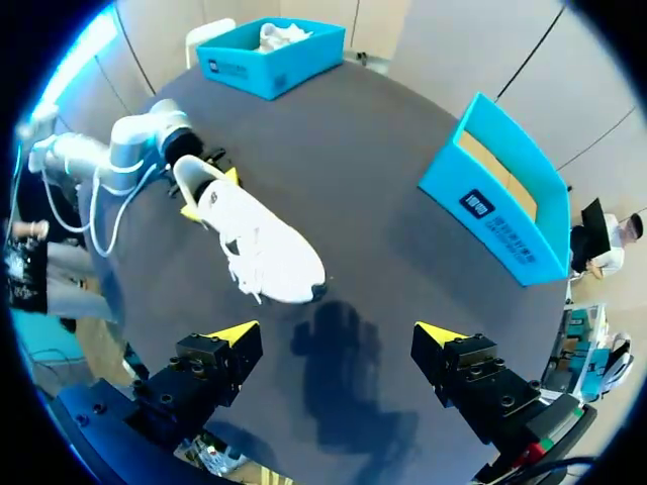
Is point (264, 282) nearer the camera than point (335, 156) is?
yes
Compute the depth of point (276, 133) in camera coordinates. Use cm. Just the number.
39.4
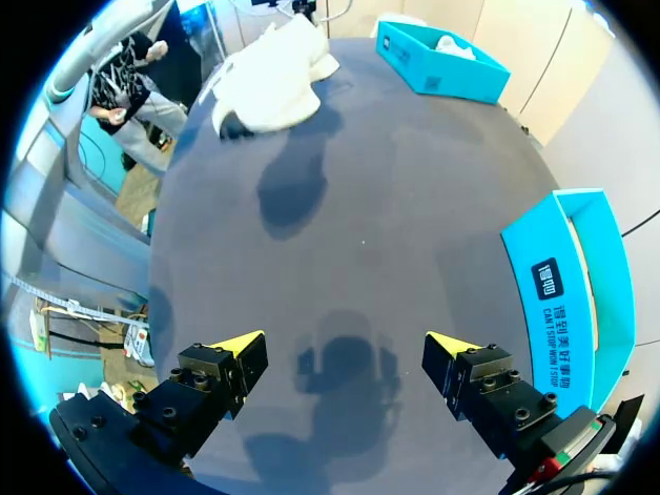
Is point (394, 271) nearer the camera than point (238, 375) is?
no
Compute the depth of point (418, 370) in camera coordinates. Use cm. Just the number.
24.3
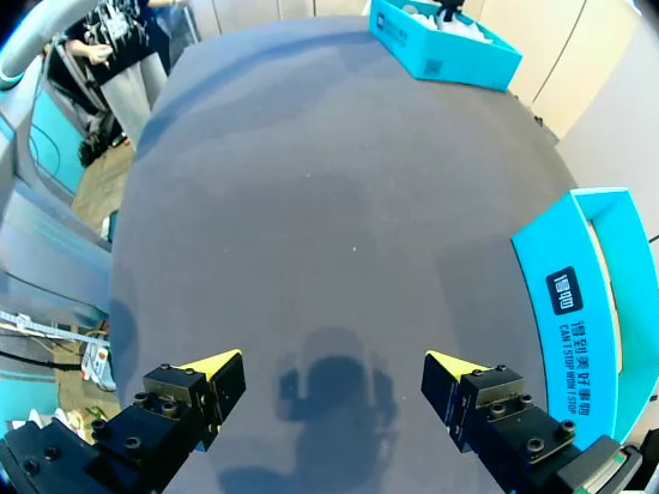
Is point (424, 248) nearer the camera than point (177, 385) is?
no
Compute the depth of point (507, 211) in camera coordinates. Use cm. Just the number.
33.2
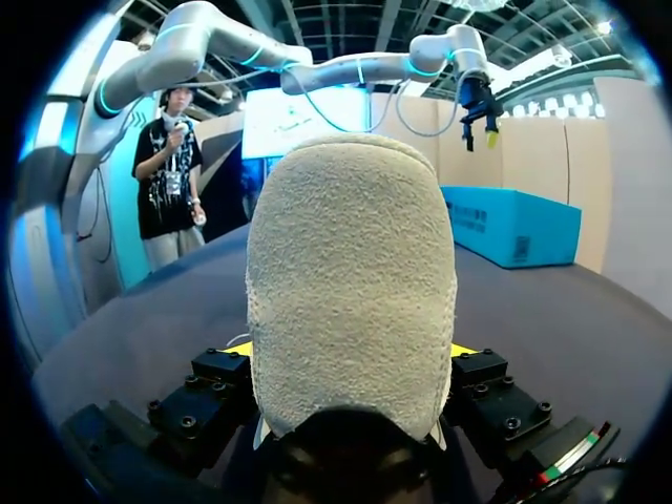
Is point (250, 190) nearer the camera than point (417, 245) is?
no
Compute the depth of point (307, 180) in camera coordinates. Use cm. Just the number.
6.3
